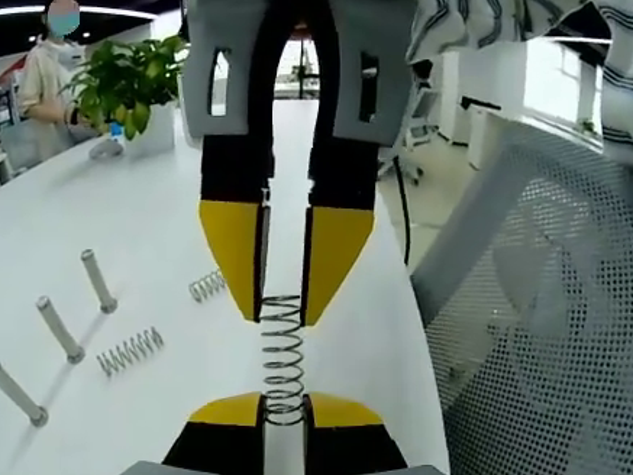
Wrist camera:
Depth-wise, pixel (428,161) or pixel (510,136): which comes first? Pixel (510,136)
Depth-wise, pixel (281,215) or pixel (404,296): which comes first? Pixel (404,296)
Depth-wise, pixel (412,330) or pixel (90,432): which comes first? Pixel (90,432)
How far into the scene is pixel (209,25), counting from the camera? Report lengths in mm. Roughly 85 mm
Please determine how far apart pixel (281,215) and pixel (510,136) are. Report lengths in mm. Roughly 270 mm
What is the direct line distance between pixel (428,161) and pixel (412,330)? Report lengths in mm. Roughly 3794 mm
